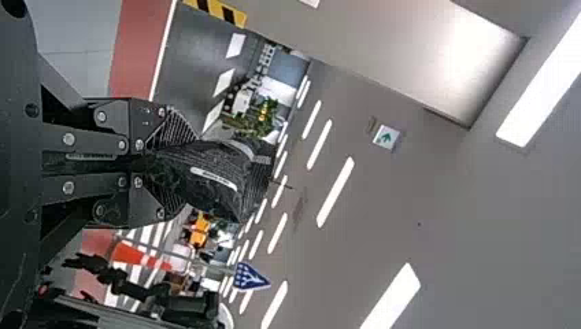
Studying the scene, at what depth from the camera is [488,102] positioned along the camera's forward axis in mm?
2220

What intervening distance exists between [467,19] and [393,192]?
1659mm

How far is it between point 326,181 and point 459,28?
3.599 m

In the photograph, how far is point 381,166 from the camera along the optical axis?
354.6 centimetres

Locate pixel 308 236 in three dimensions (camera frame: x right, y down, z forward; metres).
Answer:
(0.312, 1.262, 5.117)

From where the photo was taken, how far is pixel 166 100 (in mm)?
3706

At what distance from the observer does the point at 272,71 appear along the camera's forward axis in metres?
12.670

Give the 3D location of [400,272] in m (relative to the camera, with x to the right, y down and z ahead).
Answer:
(0.919, 0.911, 2.470)

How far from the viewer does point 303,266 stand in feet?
15.772

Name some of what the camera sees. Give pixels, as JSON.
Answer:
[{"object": "black packet", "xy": [229, 165]}]

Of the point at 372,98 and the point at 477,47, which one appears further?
the point at 372,98

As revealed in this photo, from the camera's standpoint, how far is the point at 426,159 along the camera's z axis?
106.69 inches

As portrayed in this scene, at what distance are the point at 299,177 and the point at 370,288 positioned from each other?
187.52 inches

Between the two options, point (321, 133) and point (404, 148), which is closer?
point (404, 148)

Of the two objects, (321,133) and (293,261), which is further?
(321,133)

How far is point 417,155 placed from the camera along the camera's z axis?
2.884m

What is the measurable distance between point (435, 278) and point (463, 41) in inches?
66.64

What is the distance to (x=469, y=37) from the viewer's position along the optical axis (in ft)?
6.778
